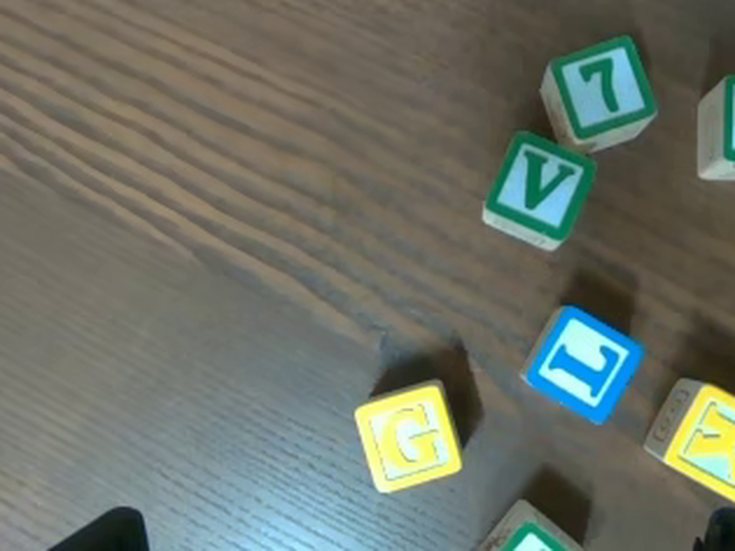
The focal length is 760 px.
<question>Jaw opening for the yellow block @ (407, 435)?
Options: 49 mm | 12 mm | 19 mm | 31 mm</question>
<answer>31 mm</answer>
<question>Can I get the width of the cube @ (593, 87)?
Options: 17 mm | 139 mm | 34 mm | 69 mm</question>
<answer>34 mm</answer>
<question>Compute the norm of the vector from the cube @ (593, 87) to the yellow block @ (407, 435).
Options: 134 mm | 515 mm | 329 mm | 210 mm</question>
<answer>134 mm</answer>
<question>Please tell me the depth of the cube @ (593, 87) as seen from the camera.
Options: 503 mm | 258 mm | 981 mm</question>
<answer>258 mm</answer>
